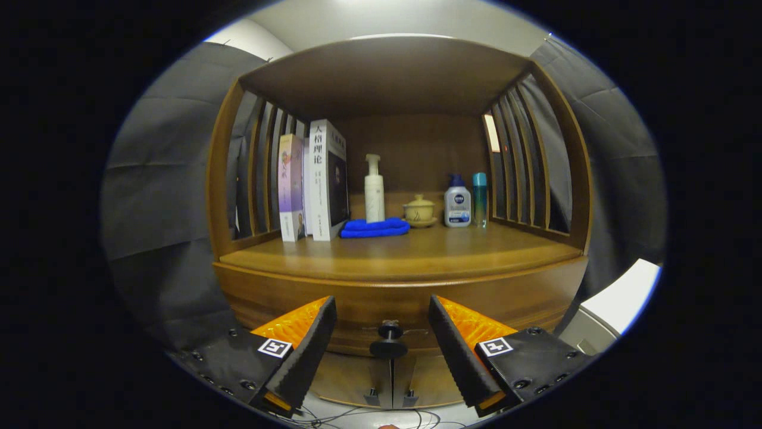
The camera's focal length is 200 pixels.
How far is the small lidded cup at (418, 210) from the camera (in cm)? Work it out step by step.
True size: about 7.2 cm
Opposite edges: (404, 212), (435, 209)
Size in the image = sqrt((435 - 404)^2 + (212 - 209)^2) = 31 px
Depth = focal length * true size / size in the image = 200 * 7.2 / 31 = 46.5 cm
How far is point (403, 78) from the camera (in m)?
0.30
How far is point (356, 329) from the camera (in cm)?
18.4
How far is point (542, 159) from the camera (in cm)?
24.0
